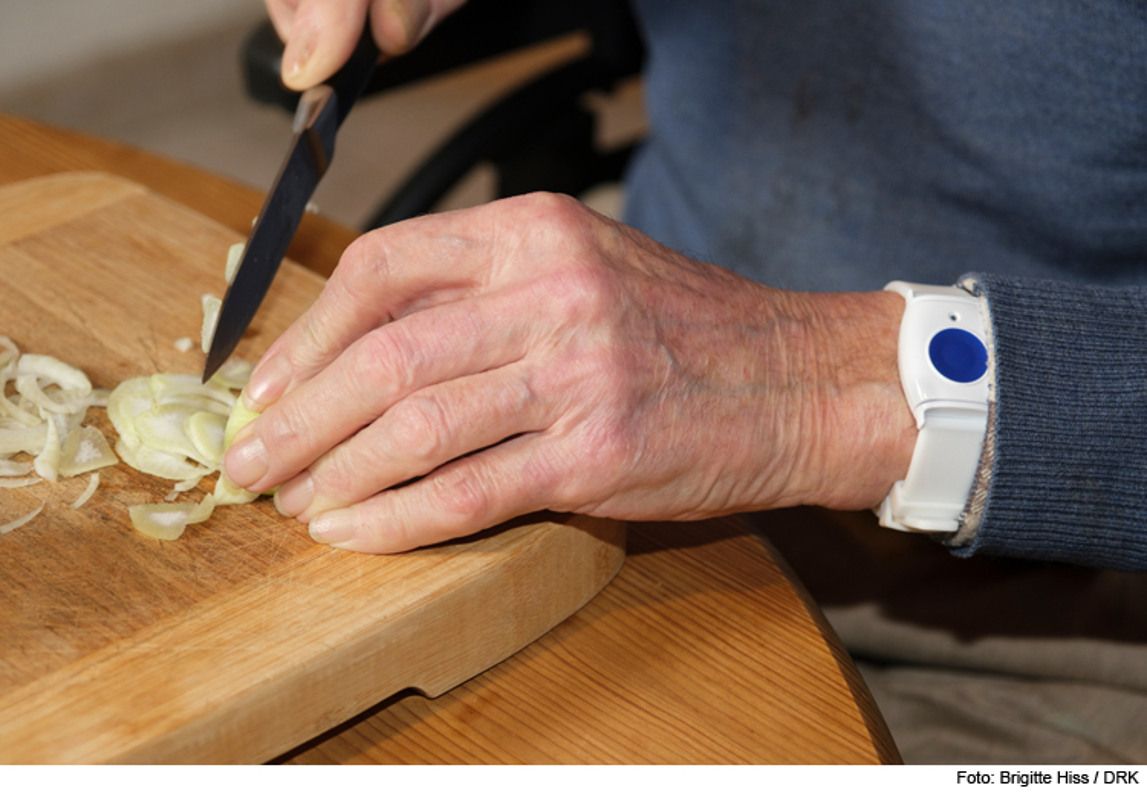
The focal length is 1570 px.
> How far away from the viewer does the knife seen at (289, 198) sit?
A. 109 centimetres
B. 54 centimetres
B
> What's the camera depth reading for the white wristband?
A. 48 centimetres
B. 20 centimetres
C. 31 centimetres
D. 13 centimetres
A
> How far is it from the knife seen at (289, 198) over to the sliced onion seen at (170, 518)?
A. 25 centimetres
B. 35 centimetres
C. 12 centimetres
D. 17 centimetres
C
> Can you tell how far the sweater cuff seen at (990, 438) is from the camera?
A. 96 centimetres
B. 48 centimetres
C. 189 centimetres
B
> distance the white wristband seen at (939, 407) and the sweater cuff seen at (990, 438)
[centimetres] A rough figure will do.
2 centimetres
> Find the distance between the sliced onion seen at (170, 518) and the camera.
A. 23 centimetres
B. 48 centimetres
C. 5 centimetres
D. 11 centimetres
B
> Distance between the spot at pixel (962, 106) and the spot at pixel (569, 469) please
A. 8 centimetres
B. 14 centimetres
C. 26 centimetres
C
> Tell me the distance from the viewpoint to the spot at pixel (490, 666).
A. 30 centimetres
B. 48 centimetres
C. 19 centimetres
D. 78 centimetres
B
